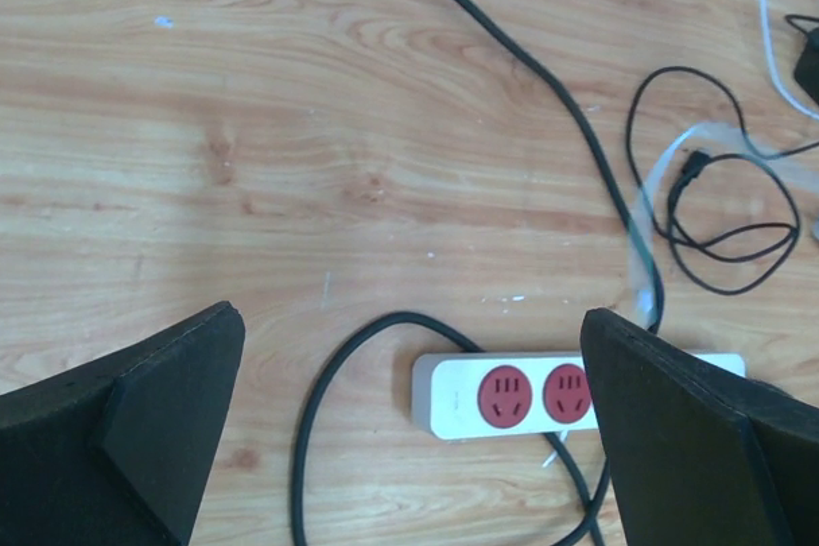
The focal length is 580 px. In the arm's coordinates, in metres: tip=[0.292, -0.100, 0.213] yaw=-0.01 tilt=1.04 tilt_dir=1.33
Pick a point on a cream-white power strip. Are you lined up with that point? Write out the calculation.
Cream-white power strip: at (490, 394)
Going straight down, the gripper lands at: (287, 309)
Gap right in the picture ≈ 0.115 m
Gap up in the picture ≈ -0.047 m
Picture right, in the arm's axes = (cos(yaw), sin(yaw)) = (cos(-0.01), sin(-0.01)) = (1.000, -0.010)
Picture up, in the arm's axes = (-sin(yaw), cos(yaw)) = (0.010, 1.000)
Move = gap right * picture right + gap up * picture up = 0.115 * (1.000, -0.010) + (-0.047) * (0.010, 1.000) = (0.115, -0.048) m
New position = tip + move = (0.292, -0.100) + (0.115, -0.048) = (0.407, -0.148) m
Distance to move = sqrt(0.115^2 + (-0.048)^2) = 0.125 m
Lined up (within 0.02 m)? 0.125 >= 0.02, so no
